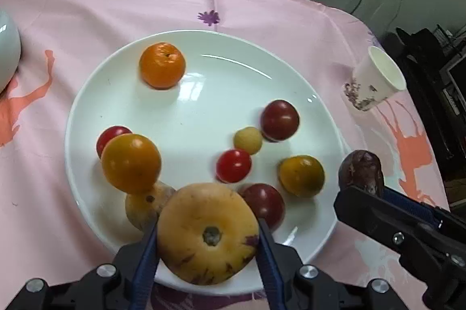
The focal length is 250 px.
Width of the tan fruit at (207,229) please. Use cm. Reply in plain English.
4.3cm

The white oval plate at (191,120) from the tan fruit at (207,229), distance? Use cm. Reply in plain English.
It's about 15.2cm.

